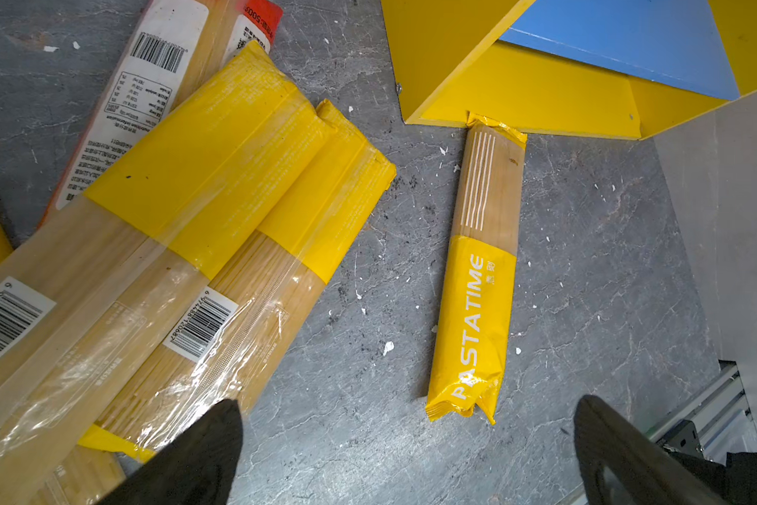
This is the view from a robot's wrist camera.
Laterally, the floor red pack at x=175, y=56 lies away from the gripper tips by 16.3 cm left.
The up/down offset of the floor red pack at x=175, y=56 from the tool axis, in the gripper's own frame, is 7.8 cm up.
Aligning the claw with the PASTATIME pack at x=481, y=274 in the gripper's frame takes 7.6 cm right and 10.7 cm down.
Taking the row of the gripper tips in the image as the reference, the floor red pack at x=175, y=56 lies above it.
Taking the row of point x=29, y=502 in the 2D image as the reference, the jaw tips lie above it.
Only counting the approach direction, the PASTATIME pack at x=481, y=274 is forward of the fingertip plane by 22.2 cm.
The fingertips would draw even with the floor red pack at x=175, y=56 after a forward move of 20.6 cm.
